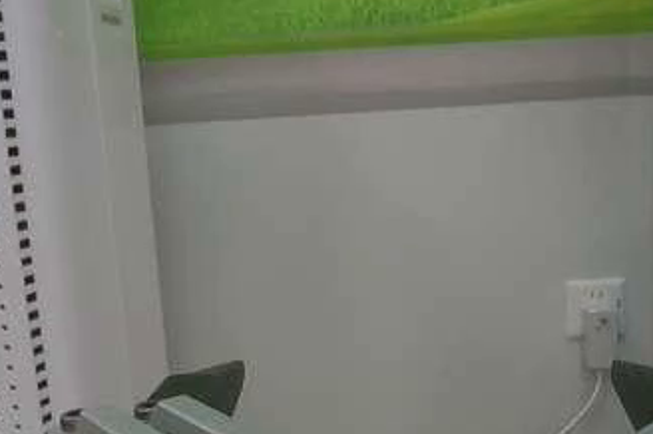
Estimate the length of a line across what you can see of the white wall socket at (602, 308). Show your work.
Physical size ≈ 8.2 cm
Edge pixels: (566, 308), (624, 308)
Size in the image = 624 - 566 = 58 px
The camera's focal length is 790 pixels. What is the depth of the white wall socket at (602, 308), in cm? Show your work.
Depth = focal length × physical size / size in the image = 790 × 8.2 / 58 = 111.7 cm
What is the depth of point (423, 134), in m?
1.087
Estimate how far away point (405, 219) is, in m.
1.106
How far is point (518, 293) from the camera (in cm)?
113.1
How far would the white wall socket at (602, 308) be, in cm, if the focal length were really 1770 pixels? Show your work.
Depth = focal length × physical size / size in the image = 1770 × 8.2 / 58 = 250.2 cm
